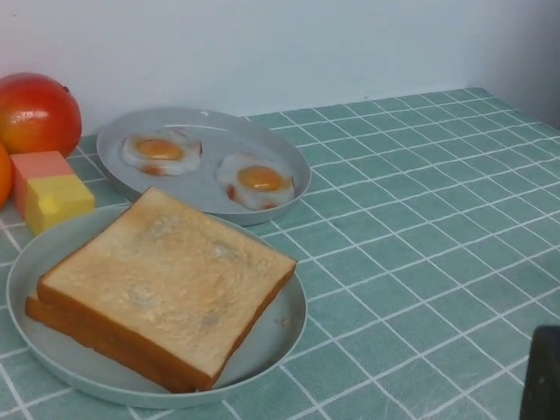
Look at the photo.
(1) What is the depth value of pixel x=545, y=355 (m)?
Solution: around 0.105m
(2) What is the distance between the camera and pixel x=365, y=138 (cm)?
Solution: around 81.0cm
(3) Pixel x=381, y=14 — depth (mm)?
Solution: around 775mm
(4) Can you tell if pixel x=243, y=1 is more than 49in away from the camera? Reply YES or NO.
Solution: NO
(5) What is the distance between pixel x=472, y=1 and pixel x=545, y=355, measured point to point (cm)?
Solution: around 82.5cm
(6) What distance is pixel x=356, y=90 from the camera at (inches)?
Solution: around 32.6in
